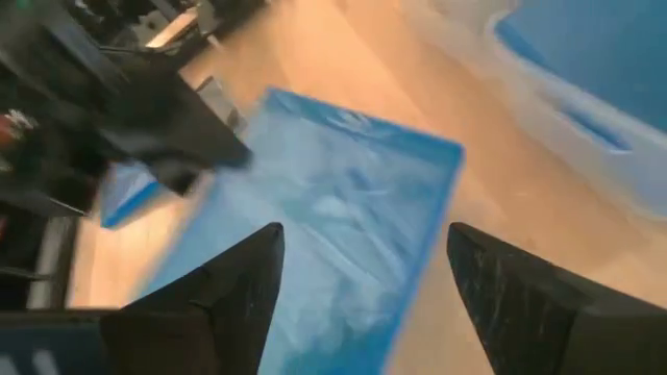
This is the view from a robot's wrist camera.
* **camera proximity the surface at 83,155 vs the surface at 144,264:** the surface at 83,155
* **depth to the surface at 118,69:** 18.3cm
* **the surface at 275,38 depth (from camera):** 45.1cm
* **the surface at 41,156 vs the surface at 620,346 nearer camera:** the surface at 620,346
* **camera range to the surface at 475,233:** 9.4cm
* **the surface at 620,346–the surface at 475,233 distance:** 4.7cm
